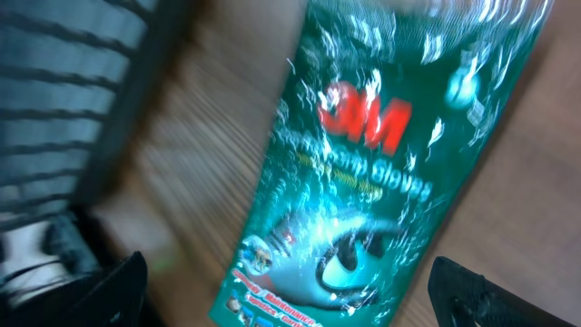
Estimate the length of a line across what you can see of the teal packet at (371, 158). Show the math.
Actual span ≈ 13.3 cm
Edges: (273, 127), (460, 186)
Apparent span = sqrt((460 - 273)^2 + (186 - 127)^2) = 196 px
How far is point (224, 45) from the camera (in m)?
0.262
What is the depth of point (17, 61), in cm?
19.6
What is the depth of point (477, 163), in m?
0.178
